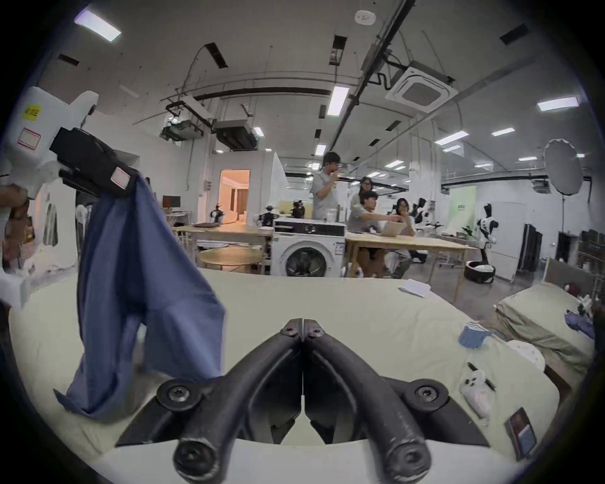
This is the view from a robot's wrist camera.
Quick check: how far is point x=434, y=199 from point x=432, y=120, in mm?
My estimate is 3341 millimetres.
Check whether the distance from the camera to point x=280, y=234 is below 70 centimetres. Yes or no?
no
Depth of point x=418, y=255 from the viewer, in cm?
Estimated at 359.9 centimetres.
